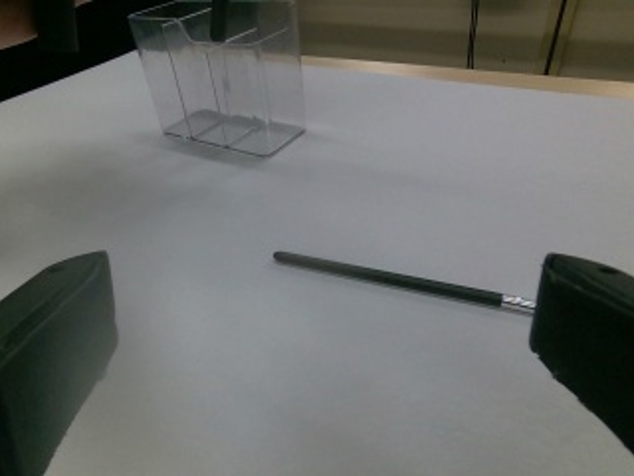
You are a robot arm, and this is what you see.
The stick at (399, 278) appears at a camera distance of 22 centimeters.
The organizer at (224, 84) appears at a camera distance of 31 centimeters.
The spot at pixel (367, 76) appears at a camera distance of 46 centimeters.
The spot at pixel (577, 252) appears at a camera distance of 23 centimeters.
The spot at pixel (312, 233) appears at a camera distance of 26 centimeters.
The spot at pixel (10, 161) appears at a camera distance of 37 centimeters.
